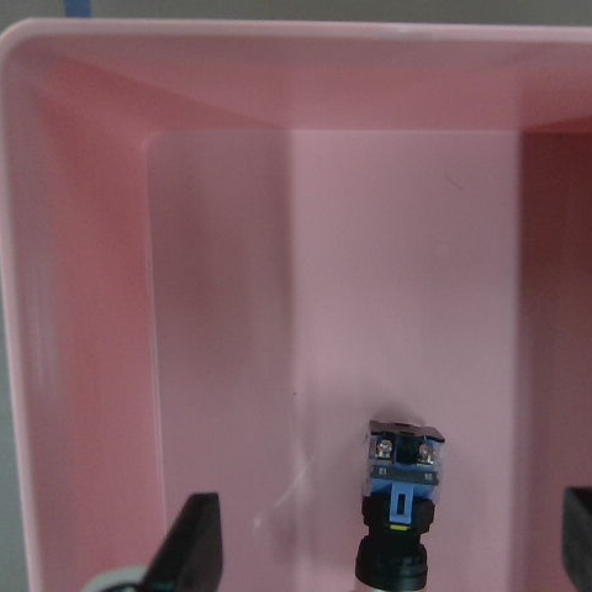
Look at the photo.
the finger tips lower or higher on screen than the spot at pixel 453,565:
higher
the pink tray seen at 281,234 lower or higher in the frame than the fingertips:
higher
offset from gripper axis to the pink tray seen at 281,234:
left by 0.039m and up by 0.076m
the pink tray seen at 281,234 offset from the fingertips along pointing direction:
0.087m
